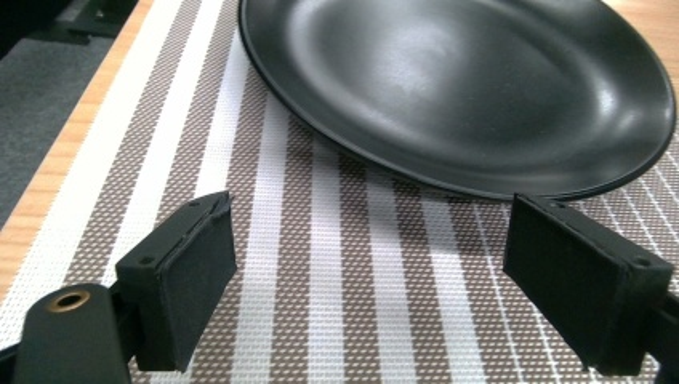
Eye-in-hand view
1. distance from camera to point (556,154)?
A. 6.1 in B. 11.1 in
A
2. distance from camera to point (486,74)?
A. 7.4 in B. 15.9 in C. 1.6 in D. 3.4 in
A
3. distance from camera to point (146,84)?
A. 6.4 in B. 14.0 in
A
4. distance from camera to point (244,101)?
A. 6.4 in B. 4.4 in
A
5. distance from camera to point (532,282)?
A. 3.3 in B. 13.9 in C. 5.3 in D. 8.6 in
A
6. distance from camera to point (160,330)?
A. 2.5 in B. 11.5 in C. 5.3 in
A
7. From this vantage point, how far off is point (391,103)?
A. 6.7 in B. 12.1 in
A
